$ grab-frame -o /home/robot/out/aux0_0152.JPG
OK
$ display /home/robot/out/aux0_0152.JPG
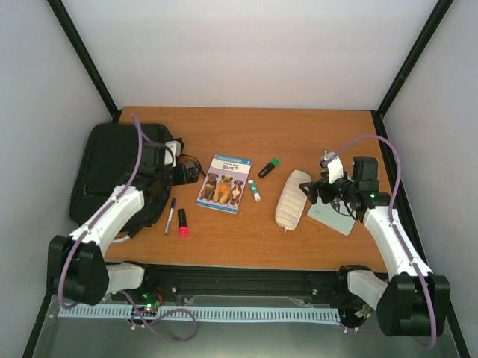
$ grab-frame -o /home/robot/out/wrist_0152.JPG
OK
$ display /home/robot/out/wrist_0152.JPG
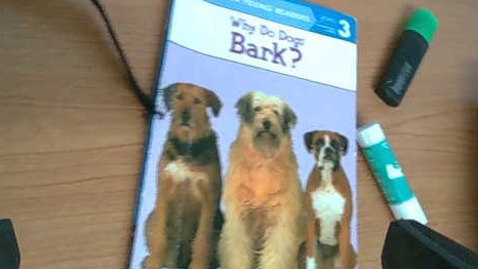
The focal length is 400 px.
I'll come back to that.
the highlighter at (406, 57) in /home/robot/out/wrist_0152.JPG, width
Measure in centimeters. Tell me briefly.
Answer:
Something like 2.5 cm.
